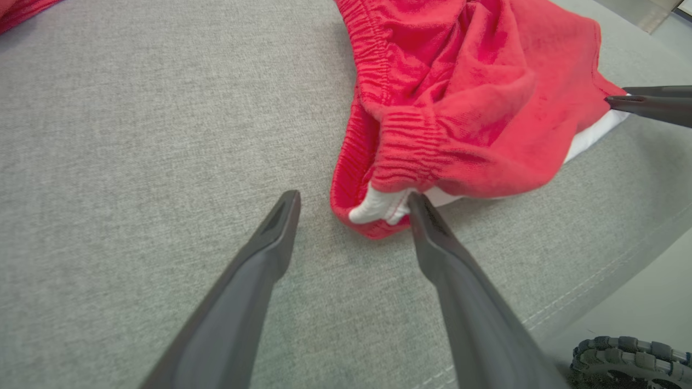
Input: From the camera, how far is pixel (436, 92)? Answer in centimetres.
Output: Looks like 14.2 centimetres.
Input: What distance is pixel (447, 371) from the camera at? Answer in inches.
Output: The depth is 4.5 inches.
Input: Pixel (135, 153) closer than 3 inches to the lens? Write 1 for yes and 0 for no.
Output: 0
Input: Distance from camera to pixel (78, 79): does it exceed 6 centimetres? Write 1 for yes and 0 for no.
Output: 1
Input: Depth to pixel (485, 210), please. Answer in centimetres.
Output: 15.0 centimetres from the camera.
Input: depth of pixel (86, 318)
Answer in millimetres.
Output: It's roughly 93 millimetres from the lens.
